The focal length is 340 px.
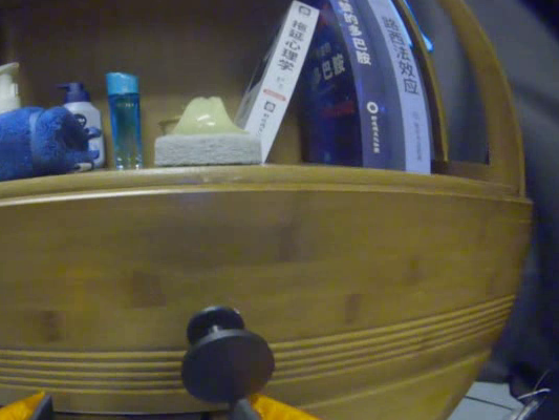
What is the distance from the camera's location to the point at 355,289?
174mm

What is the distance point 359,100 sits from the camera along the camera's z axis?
0.342 m

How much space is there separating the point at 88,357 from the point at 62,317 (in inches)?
1.06

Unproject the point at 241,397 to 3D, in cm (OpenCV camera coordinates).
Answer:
(-1.0, 8.8, 12.3)

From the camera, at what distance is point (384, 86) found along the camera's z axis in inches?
13.24

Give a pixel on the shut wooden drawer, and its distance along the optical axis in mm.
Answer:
[165, 289], 139 mm

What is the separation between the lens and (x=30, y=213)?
11.4cm

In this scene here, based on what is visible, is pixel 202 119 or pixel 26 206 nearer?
pixel 26 206

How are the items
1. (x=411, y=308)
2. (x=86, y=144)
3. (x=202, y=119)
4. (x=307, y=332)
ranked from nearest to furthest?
(x=307, y=332), (x=411, y=308), (x=202, y=119), (x=86, y=144)

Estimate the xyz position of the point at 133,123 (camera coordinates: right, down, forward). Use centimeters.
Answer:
(-16.7, -12.7, 38.3)

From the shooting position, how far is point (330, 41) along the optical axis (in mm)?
362

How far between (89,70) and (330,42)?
0.342m

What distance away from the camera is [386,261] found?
179 millimetres

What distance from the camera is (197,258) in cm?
14.2

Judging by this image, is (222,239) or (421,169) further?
(421,169)

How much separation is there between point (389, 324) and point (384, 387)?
0.175 feet

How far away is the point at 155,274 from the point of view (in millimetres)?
136

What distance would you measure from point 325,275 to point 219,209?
64mm
